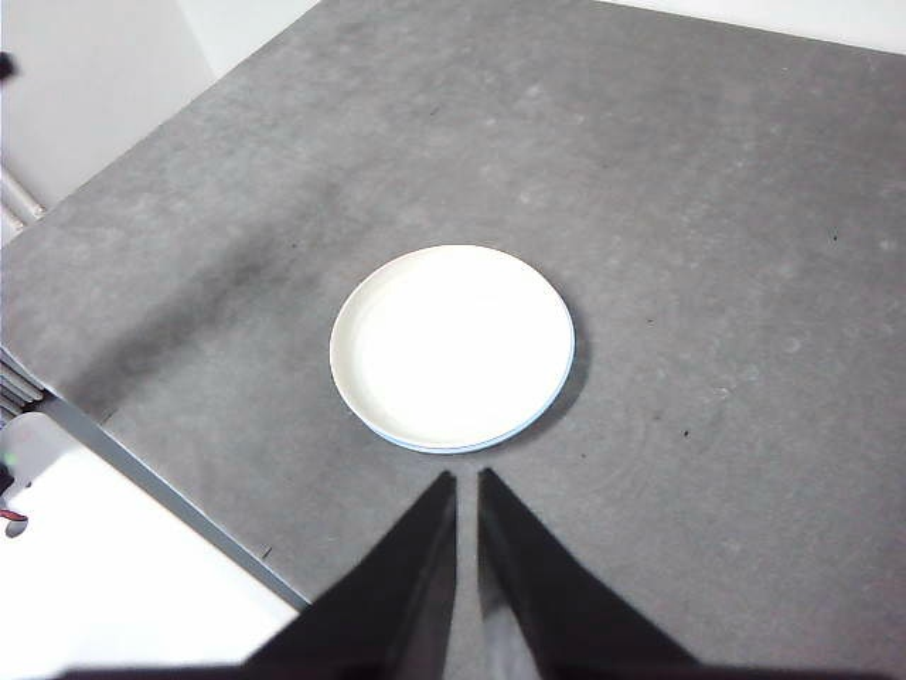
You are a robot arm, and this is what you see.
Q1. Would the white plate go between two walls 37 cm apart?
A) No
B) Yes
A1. B

